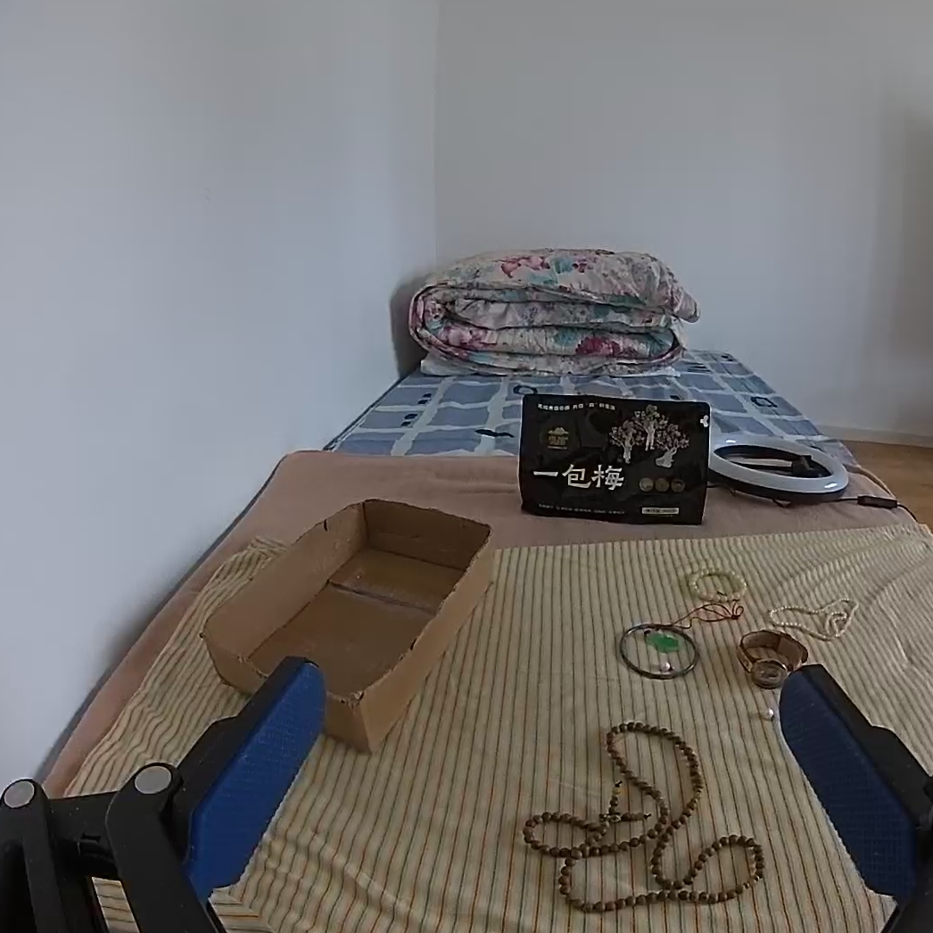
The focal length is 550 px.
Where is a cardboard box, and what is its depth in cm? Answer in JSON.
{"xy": [368, 595], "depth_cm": 52.8}
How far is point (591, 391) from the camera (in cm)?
128.3
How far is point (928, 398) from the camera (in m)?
1.870
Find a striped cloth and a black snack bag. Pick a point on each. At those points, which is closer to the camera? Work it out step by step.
Striped cloth: at (393, 869), depth ≈ 28.3 cm
Black snack bag: at (612, 458), depth ≈ 68.0 cm
Compare the depths: 28.3 < 68.0
Closer: striped cloth
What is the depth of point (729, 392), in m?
1.352
